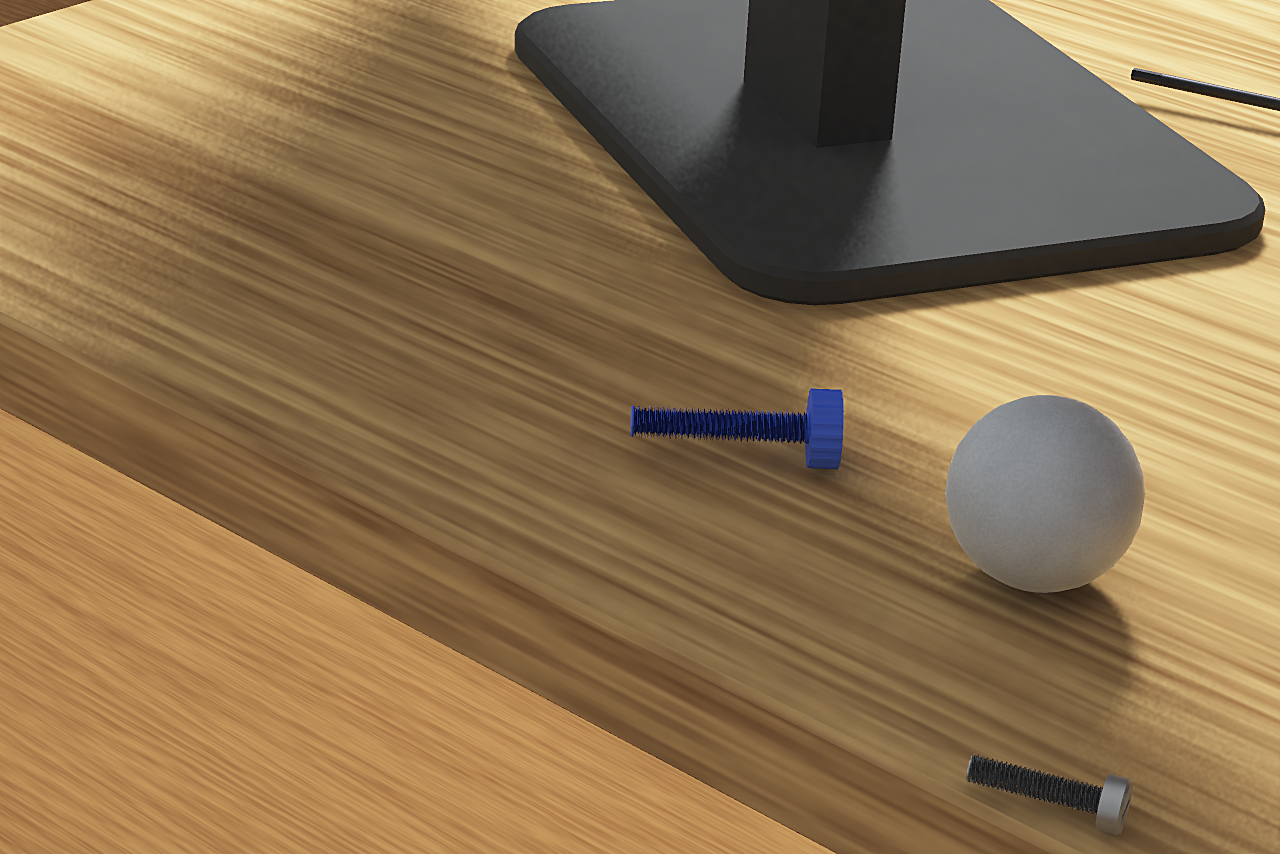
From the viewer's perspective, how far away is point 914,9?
0.924 m

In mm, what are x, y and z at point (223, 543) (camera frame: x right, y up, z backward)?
(-308, -86, -2022)

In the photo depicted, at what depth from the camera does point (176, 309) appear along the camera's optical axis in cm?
72.0

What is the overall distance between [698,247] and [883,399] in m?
0.094

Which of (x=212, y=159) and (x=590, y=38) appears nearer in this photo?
(x=212, y=159)

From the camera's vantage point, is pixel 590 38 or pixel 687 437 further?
pixel 590 38

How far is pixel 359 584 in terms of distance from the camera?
0.649 m

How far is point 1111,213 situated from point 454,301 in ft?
0.631

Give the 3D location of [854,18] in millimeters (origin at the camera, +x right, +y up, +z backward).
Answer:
(63, 119, -797)

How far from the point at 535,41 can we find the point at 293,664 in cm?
106.6

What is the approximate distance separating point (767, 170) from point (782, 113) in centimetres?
4.3

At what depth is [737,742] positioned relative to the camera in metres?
0.581

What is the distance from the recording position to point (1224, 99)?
34.44 inches

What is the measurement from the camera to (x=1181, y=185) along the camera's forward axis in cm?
80.1

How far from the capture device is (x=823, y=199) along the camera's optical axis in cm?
77.9

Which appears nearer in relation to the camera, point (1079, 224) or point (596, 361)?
point (596, 361)

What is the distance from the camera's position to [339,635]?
1.921m
